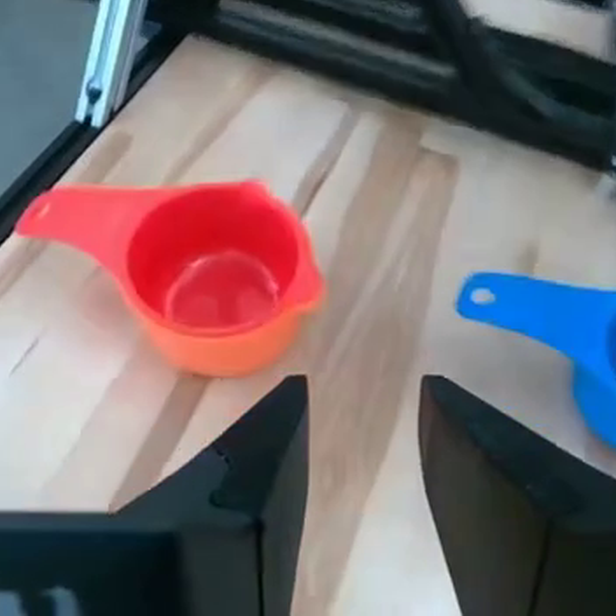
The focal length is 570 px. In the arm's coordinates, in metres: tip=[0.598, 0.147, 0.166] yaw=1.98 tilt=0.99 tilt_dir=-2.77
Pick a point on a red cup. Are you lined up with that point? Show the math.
Red cup: pixel (203, 293)
Where the gripper would land, going straight down: (314, 569)
Error right in the picture ≈ -0.058 m
Error up in the picture ≈ 0.124 m
Picture right, in the arm's axes = (cos(yaw), sin(yaw)) = (cos(1.98), sin(1.98)) = (-0.398, 0.917)
Picture up, in the arm's axes = (-sin(yaw), cos(yaw)) = (-0.917, -0.398)
Move = error right × picture right + error up × picture up = -0.058 × (-0.398, 0.917) + 0.124 × (-0.917, -0.398) = (-0.091, -0.103) m
New position = tip + move = (0.598, 0.147) + (-0.091, -0.103) = (0.507, 0.044) m
Distance to move = √((-0.091)² + (-0.103)²) = 0.137 m
Lined up (within 0.02 m)? 0.137 ≥ 0.02, so no
